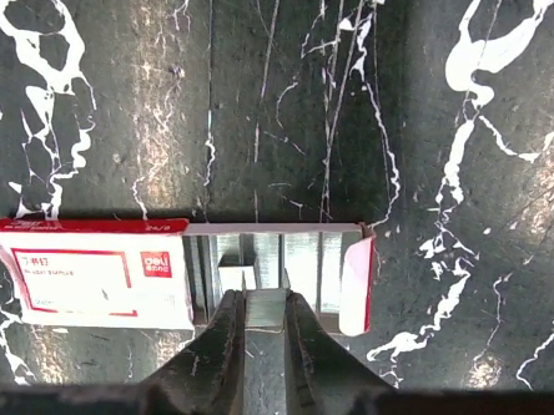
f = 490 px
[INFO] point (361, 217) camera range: 16.1cm
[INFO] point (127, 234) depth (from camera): 16.0cm
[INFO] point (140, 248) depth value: 16.1cm
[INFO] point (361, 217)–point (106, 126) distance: 8.7cm
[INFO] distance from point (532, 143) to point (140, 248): 12.6cm
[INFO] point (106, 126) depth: 15.7cm
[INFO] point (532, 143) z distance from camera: 14.6cm
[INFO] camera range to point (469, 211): 15.7cm
